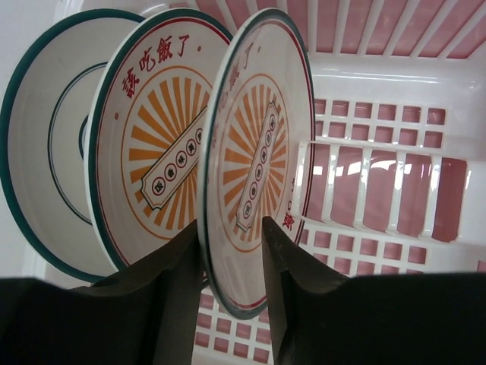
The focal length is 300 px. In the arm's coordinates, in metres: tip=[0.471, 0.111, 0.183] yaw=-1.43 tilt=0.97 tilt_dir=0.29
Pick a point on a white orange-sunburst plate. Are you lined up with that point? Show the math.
White orange-sunburst plate: pixel (146, 123)
Spot straight below the gripper: (244, 221)
Error right in the image ≈ -0.050 m
Error up in the image ≈ 0.055 m
Image right, in the arm's axes = (cos(yaw), sin(yaw)) = (cos(-1.43), sin(-1.43)) = (0.140, -0.990)
Image up, in the arm's axes = (-sin(yaw), cos(yaw)) = (0.990, 0.140)
Move = error right × image right + error up × image up = -0.050 × (0.140, -0.990) + 0.055 × (0.990, 0.140) = (0.047, 0.057) m
New position = tip + move = (0.471, 0.111) + (0.047, 0.057) = (0.518, 0.168) m
Distance to move = √(0.047² + 0.057²) = 0.074 m
Lined up (within 0.02 m)? 0.074 ≥ 0.02, so no
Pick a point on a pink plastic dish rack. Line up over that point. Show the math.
Pink plastic dish rack: pixel (399, 197)
Spot straight below the gripper: (244, 221)
Error right in the image ≈ 0.107 m
Error up in the image ≈ 0.015 m
Image right, in the arm's axes = (cos(yaw), sin(yaw)) = (cos(-1.43), sin(-1.43)) = (0.140, -0.990)
Image up, in the arm's axes = (-sin(yaw), cos(yaw)) = (0.990, 0.140)
Move = error right × image right + error up × image up = 0.107 × (0.140, -0.990) + 0.015 × (0.990, 0.140) = (0.030, -0.104) m
New position = tip + move = (0.471, 0.111) + (0.030, -0.104) = (0.501, 0.007) m
Distance to move = √(0.030² + (-0.104)²) = 0.108 m
Lined up to begin with (within 0.02 m)? 0.108 ≥ 0.02, so no
